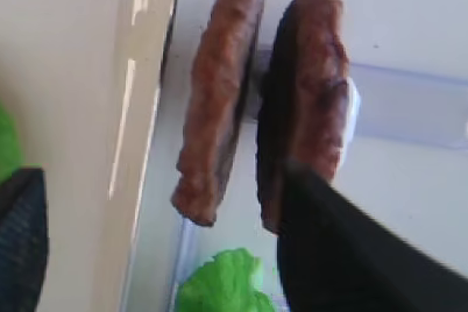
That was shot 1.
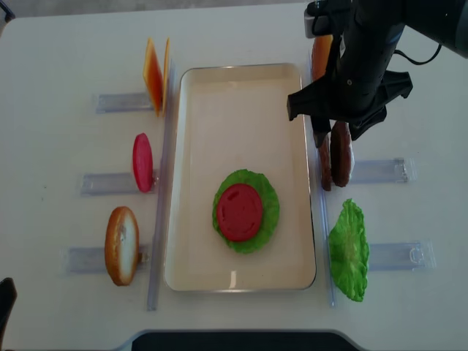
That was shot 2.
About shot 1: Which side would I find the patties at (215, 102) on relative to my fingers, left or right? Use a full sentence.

In the photo, the patties at (215, 102) are found to the right of the gripper.

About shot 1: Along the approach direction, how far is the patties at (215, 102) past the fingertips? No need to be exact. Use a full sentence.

The fingertips would draw even with the patties at (215, 102) after a forward move of 0.06 m.

